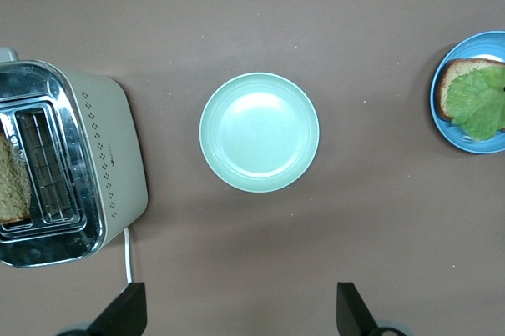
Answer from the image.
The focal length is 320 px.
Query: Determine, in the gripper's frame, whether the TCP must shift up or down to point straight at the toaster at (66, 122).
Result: up
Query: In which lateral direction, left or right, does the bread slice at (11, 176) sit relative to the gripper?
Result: left
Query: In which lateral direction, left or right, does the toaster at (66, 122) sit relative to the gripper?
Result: left
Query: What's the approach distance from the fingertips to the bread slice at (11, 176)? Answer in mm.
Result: about 226 mm
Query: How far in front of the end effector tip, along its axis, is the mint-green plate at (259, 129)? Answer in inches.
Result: about 15.8 in
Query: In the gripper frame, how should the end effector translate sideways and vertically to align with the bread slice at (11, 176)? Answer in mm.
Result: left by 294 mm; up by 31 mm
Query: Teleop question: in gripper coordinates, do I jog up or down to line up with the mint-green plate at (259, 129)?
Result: up
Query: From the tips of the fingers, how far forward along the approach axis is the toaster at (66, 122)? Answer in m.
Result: about 0.221 m
